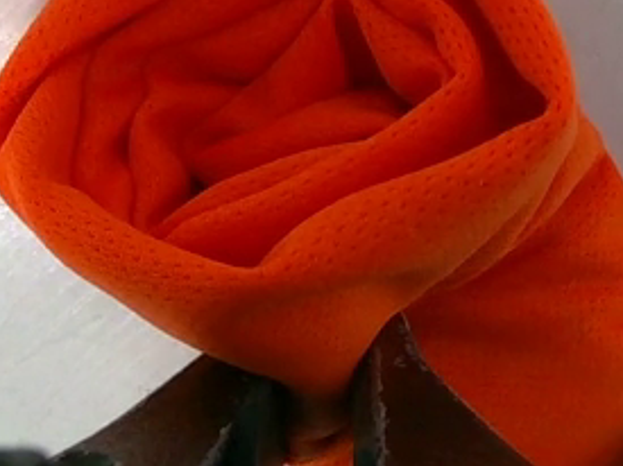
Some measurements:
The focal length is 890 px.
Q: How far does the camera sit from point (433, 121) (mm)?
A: Approx. 118 mm.
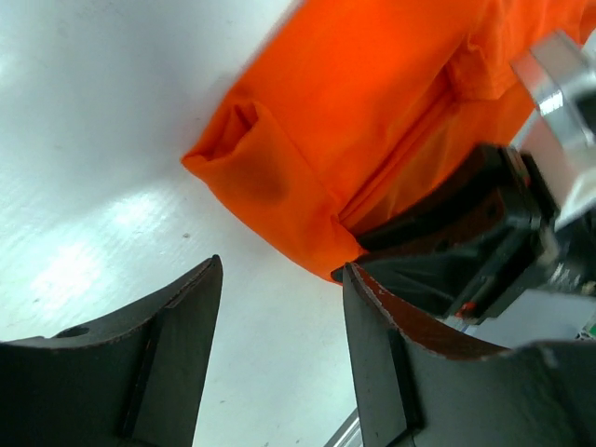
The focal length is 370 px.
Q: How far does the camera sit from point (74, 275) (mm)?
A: Approx. 185 mm.
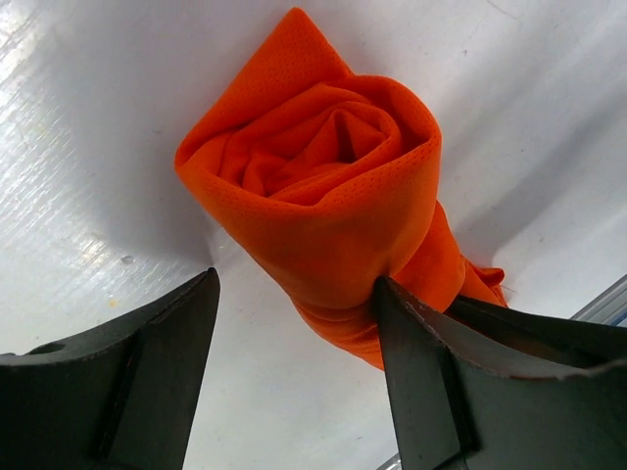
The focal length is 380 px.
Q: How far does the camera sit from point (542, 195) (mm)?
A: Approx. 218 mm.
